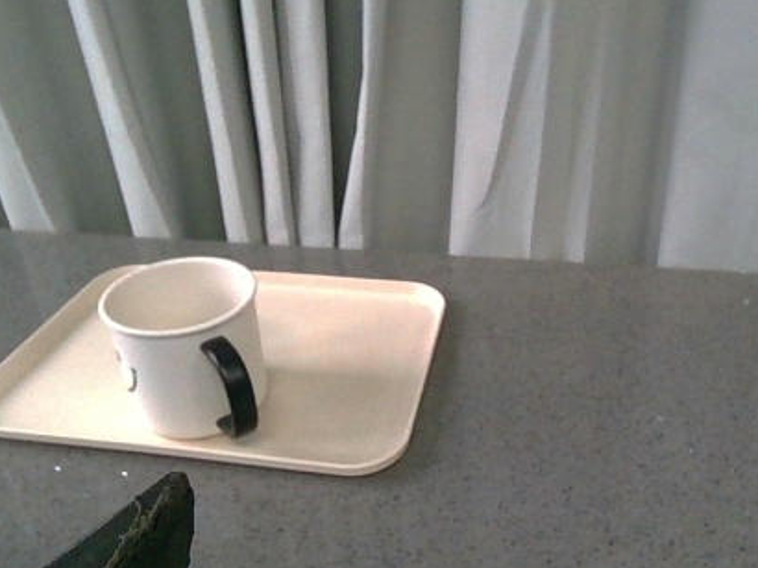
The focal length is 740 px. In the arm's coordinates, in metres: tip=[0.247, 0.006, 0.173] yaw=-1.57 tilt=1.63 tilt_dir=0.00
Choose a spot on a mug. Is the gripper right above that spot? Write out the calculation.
Mug: at (185, 370)
Going straight down, the gripper lands: below the picture
Error right in the picture ≈ -0.161 m
Error up in the picture ≈ 0.302 m
Picture right, in the arm's axes = (cos(yaw), sin(yaw)) = (cos(-1.57), sin(-1.57)) = (0.001, -1.000)
Picture up, in the arm's axes = (-sin(yaw), cos(yaw)) = (1.000, 0.001)
Move = error right · picture right + error up · picture up = -0.161 · (0.001, -1.000) + 0.302 · (1.000, 0.001) = (0.302, 0.161) m
Goal = tip + move = (0.247, 0.006) + (0.302, 0.161) = (0.549, 0.167) m
Distance to move = √(0.302² + 0.161²) = 0.342 m
Lined up (within 0.02 m)? 0.342 ≥ 0.02, so no
